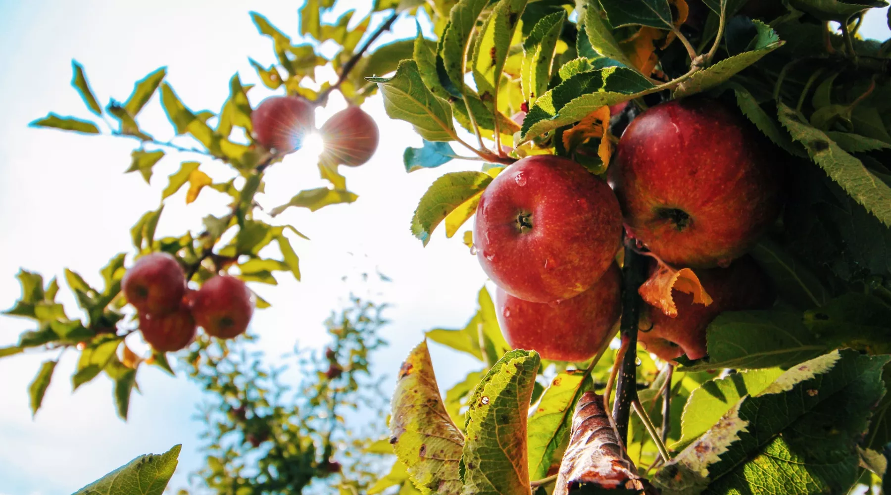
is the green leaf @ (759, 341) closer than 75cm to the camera yes
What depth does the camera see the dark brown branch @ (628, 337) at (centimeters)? 32.1
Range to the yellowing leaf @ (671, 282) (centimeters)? 28.9
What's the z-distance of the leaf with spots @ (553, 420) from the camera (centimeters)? 35.1
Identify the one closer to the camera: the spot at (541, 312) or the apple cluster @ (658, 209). apple cluster @ (658, 209)
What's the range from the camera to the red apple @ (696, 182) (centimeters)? 29.8
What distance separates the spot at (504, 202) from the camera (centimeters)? 31.7
